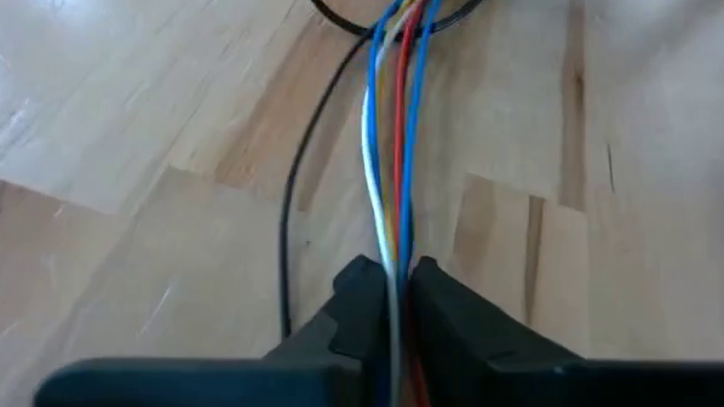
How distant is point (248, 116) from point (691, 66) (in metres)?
0.198

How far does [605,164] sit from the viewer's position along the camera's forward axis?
0.464 ft

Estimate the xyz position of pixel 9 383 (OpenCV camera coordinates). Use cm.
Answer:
(-7.5, 3.8, 8.1)

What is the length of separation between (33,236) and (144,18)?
84mm

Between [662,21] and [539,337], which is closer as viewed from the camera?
[539,337]

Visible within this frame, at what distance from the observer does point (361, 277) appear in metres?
0.091

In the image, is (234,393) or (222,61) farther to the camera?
(222,61)

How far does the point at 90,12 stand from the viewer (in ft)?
0.440

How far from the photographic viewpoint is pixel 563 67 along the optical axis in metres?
0.163

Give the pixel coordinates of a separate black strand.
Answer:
(286, 219)

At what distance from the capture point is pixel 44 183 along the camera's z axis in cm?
10.3

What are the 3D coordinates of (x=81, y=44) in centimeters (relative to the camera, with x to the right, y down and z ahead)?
(-9.2, -5.2, 12.7)

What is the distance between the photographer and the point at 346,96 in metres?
0.131

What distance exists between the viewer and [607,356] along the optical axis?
0.107 metres

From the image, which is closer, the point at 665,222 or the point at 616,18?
the point at 665,222

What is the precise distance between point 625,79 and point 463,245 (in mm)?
116

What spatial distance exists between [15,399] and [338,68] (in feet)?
0.401

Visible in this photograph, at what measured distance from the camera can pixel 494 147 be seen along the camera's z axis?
13.6 cm
